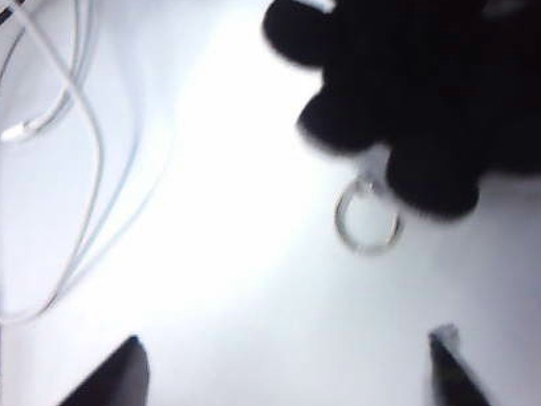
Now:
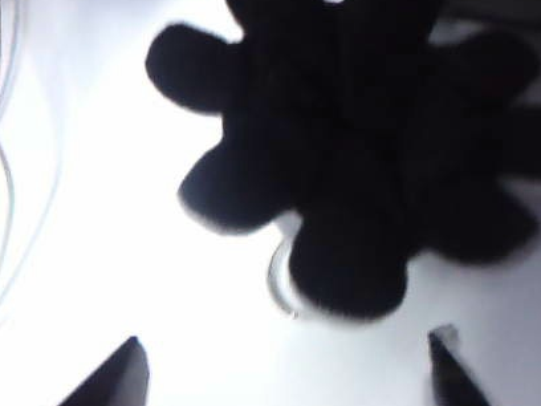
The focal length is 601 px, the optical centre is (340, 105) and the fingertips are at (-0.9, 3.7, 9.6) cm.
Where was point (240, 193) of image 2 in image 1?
[346, 125]
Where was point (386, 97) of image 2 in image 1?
[452, 56]
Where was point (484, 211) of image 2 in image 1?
[539, 138]
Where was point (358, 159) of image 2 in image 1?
[434, 103]
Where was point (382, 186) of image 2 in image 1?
[454, 123]
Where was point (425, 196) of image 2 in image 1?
[490, 129]
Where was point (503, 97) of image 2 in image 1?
out of view
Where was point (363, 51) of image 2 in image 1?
[433, 19]
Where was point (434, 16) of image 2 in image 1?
out of view
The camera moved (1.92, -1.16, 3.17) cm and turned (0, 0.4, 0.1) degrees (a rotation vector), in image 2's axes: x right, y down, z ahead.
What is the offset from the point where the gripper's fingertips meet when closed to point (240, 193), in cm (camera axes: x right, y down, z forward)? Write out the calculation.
In image 1: (346, 125)
Lens distortion: small
Without the rotation = (346, 125) rotated by (0, -0.4, -0.1) degrees = (342, 125)
Parallax in x = 342 - 240 = 102 px
Pixels from centre = 342 - 340 = 2 px
Depth = (focal length × move right - pixels from centre × move ahead) / parallax = (601 × 1.92 - 2 × 3.17) / 102 = (1153.92 - 6.34) / 102 = 1147.58 / 102 = 11.3 cm
Right of the camera = (x - centre x) × depth / focal length = (240 - 340) × 11.3 / 601 = -1.9 cm
Down from the camera = (y - centre y) × depth / focal length = (193 - 105) × 11.3 / 601 = 1.7 cm
From the fingertips = (right, down, depth) - fingertips = (-1.9, 1.7, 11.3) - (-0.9, 3.7, 9.6) = (-1.0, -2.0, 1.7) cm
Between the fingers? no
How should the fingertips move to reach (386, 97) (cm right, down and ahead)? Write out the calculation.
In image 1: (452, 56)
Lens distortion: small
Without the rotation = (452, 56) rotated by (0, -0.4, -0.1) degrees = (448, 56)
Parallax in x = 448 - 386 = 62 px
Pixels from centre = 448 - 340 = 108 px
Depth = (focal length × move right - pixels from centre × move ahead) / parallax = (601 × 1.92 - 108 × 3.17) / 62 = (1153.92 - 342.36) / 62 = 811.56 / 62 = 13.1 cm
Right of the camera = (x - centre x) × depth / focal length = (386 - 340) × 13.1 / 601 = 1.0 cm
Down from the camera = (y - centre y) × depth / focal length = (97 - 105) × 13.1 / 601 = -0.2 cm
From the fingertips = (right, down, depth) - fingertips = (1.0, -0.2, 13.1) - (-0.9, 3.7, 9.6) = (1.9, -3.9, 3.5) cm
Between the fingers? no
